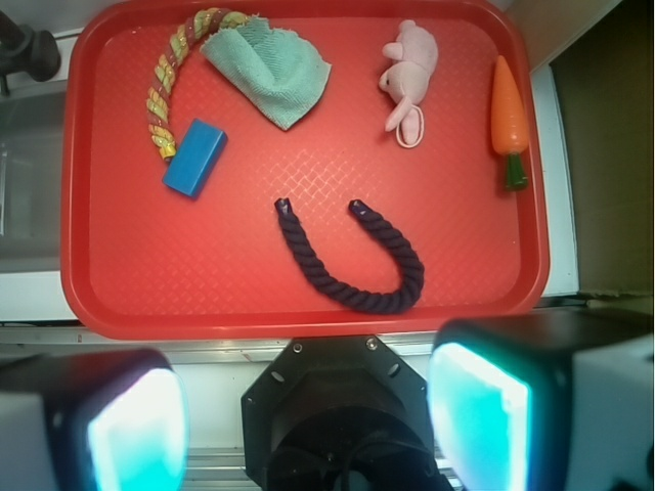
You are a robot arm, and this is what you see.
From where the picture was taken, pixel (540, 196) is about 29.0cm away.
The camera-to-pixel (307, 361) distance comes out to 27.1cm.
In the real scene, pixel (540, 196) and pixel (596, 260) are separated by 8.2cm, point to point.
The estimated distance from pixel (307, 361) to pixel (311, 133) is 19.5cm.
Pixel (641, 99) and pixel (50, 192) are 50.7cm apart.
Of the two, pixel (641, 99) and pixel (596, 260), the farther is pixel (596, 260).
